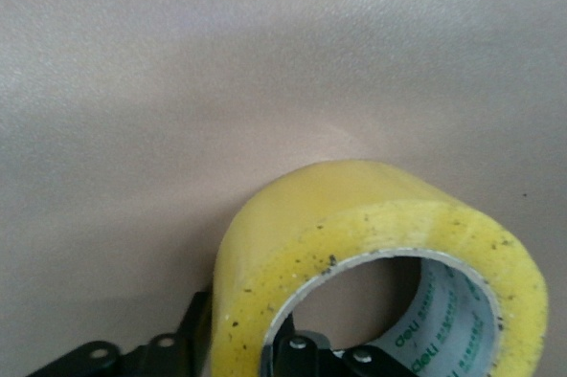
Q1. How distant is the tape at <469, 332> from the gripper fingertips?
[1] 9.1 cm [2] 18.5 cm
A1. 1

